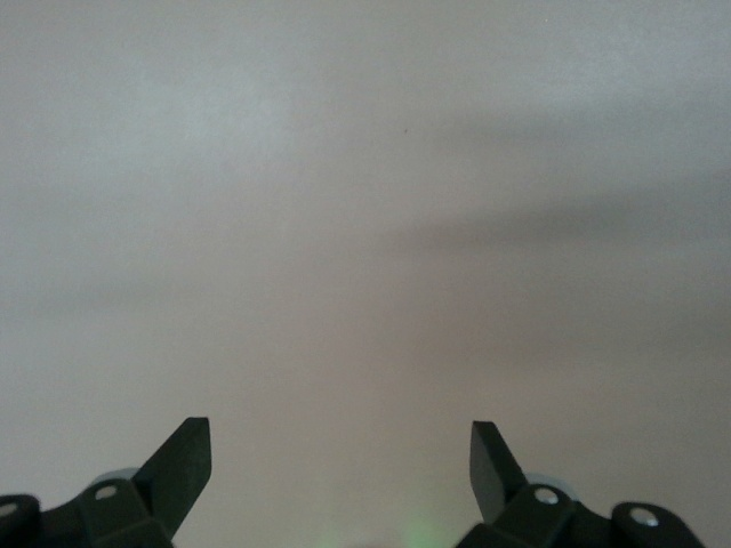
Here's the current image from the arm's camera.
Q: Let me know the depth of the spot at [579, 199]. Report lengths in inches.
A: 19.3 inches
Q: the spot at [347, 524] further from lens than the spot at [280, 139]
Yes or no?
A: yes
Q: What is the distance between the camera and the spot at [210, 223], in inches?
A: 19.7 inches
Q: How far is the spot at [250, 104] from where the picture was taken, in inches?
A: 18.0 inches
